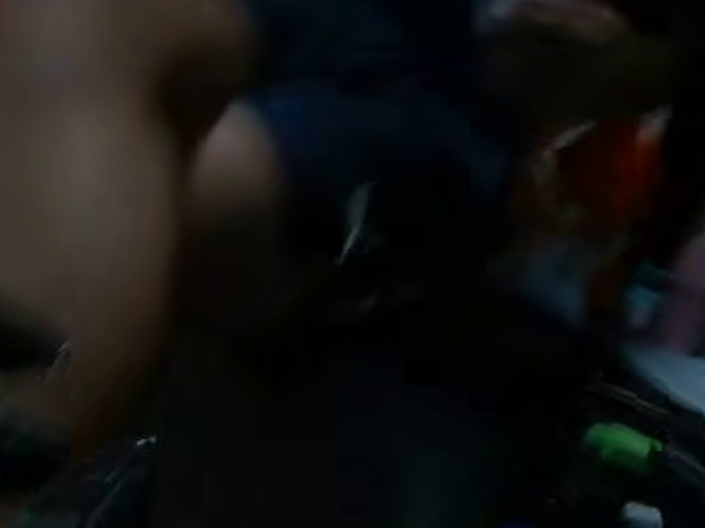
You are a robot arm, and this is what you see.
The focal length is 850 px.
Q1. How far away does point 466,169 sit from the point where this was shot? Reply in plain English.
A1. The camera sees point 466,169 at a depth of 0.674m.

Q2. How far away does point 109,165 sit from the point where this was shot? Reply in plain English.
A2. The camera sees point 109,165 at a depth of 0.378m.

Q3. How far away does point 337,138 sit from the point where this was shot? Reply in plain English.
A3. The camera sees point 337,138 at a depth of 0.609m.

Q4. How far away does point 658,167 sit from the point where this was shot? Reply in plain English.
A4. The camera sees point 658,167 at a depth of 0.964m.

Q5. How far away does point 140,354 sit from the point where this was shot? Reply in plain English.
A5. The camera sees point 140,354 at a depth of 0.364m.

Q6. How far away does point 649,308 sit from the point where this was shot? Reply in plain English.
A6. The camera sees point 649,308 at a depth of 1.020m.

